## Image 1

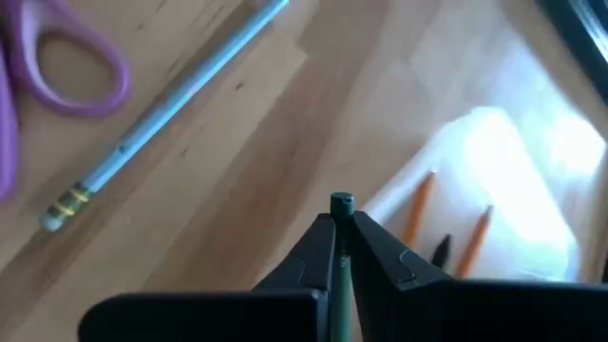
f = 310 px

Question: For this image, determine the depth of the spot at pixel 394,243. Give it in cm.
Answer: Approx. 7.7 centimetres.

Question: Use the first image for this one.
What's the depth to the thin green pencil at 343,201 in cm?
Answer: Approx. 9.9 centimetres.

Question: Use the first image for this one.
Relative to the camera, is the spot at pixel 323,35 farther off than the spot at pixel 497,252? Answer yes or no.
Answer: No.

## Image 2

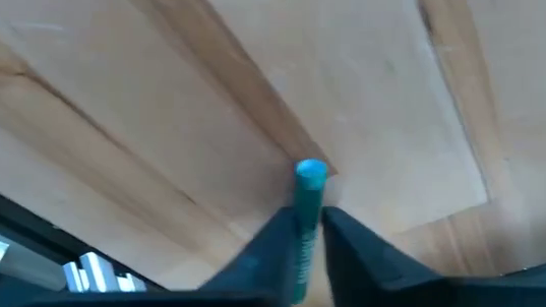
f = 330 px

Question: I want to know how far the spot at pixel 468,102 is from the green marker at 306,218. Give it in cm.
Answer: Approx. 5.2 centimetres.

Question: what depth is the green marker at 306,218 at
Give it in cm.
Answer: Approx. 9.9 centimetres.

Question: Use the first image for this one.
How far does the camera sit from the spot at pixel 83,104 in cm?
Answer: Approx. 12.0 centimetres.

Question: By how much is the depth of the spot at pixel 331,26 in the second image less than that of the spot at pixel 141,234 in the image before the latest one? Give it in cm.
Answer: 6.4 centimetres.

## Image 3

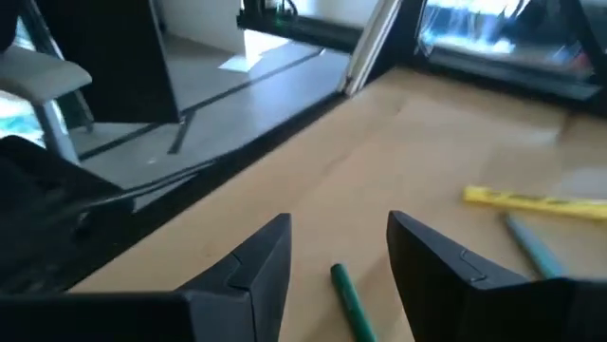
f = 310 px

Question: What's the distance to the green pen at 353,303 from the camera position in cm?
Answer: Approx. 14.2 centimetres.

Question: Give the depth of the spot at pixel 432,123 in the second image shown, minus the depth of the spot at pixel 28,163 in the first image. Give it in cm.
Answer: -3.4 centimetres.

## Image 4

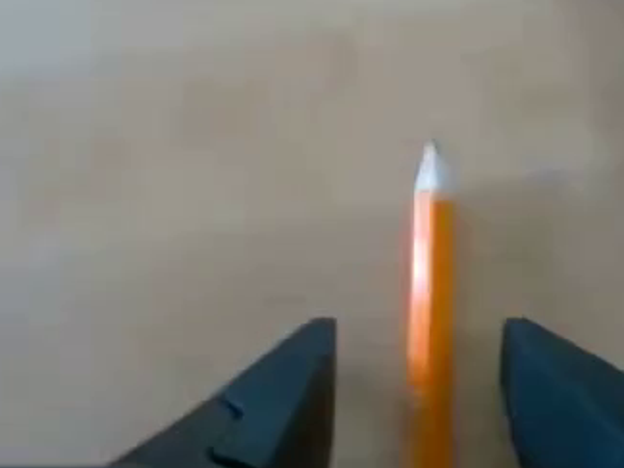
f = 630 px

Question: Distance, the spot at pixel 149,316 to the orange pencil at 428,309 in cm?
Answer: Approx. 5.1 centimetres.

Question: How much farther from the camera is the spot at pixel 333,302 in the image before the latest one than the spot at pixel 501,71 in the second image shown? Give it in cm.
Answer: 7.5 centimetres.

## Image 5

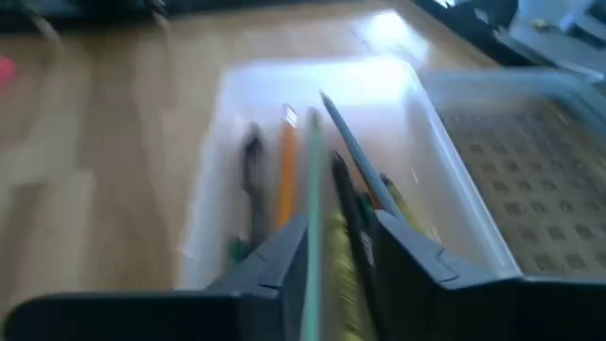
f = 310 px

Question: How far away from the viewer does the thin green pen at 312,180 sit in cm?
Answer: Approx. 19.5 centimetres.

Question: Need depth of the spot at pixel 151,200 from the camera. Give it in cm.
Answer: Approx. 18.3 centimetres.

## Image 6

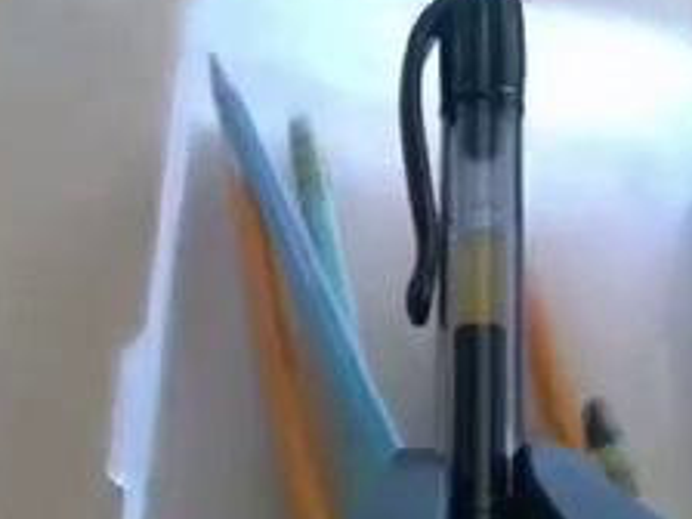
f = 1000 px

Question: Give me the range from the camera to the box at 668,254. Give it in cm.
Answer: Approx. 25.5 centimetres.

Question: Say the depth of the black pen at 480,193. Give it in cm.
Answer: Approx. 10.1 centimetres.

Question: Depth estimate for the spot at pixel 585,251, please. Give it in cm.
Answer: Approx. 24.8 centimetres.

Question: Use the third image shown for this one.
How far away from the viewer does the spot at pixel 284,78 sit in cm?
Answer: Approx. 205.0 centimetres.

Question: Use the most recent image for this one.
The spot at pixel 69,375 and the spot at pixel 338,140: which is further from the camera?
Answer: The spot at pixel 338,140.

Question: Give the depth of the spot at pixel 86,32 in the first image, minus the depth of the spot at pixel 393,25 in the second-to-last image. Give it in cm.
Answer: -24.1 centimetres.

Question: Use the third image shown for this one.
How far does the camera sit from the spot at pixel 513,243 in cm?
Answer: Approx. 17.6 centimetres.

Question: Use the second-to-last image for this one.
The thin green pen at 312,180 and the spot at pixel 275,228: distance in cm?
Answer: Approx. 4.1 centimetres.

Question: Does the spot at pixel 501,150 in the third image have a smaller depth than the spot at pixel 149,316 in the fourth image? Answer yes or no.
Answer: No.

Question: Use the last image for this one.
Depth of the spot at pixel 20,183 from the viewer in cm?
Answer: Approx. 21.0 centimetres.

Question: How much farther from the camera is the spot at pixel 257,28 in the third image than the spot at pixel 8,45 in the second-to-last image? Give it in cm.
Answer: 19.5 centimetres.

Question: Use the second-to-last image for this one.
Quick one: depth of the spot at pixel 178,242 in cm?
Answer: Approx. 16.5 centimetres.

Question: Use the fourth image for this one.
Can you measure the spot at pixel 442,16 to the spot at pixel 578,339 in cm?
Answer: Approx. 7.8 centimetres.

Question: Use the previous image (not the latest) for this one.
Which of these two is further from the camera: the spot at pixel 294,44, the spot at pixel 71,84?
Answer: The spot at pixel 294,44.

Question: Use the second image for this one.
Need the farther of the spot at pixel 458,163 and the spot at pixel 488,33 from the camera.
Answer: The spot at pixel 458,163.

